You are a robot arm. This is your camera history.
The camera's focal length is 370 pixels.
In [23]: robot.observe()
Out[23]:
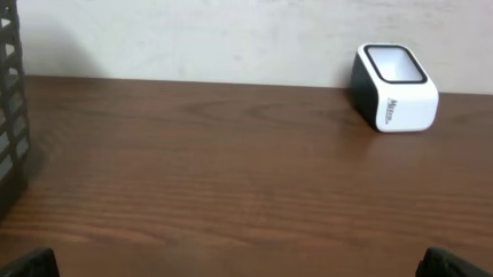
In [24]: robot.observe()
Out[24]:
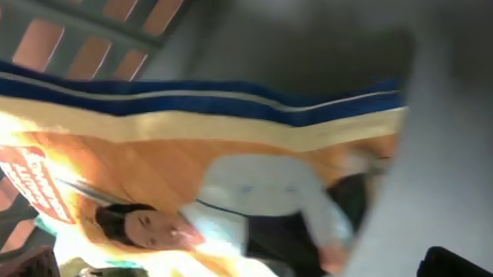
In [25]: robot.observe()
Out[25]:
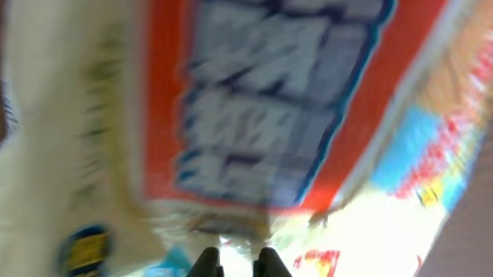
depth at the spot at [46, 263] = 111 mm
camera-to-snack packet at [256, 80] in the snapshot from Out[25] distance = 102 mm
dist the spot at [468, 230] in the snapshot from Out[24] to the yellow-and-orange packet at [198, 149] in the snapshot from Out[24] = 116 mm
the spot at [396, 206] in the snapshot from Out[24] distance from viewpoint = 156 mm
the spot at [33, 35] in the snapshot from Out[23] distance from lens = 562 mm
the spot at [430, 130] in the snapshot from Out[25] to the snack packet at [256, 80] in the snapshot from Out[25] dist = 57 mm
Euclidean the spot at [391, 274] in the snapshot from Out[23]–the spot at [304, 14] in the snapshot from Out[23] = 402 mm
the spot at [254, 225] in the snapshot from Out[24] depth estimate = 97 mm
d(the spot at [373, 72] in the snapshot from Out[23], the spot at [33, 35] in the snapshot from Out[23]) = 507 mm
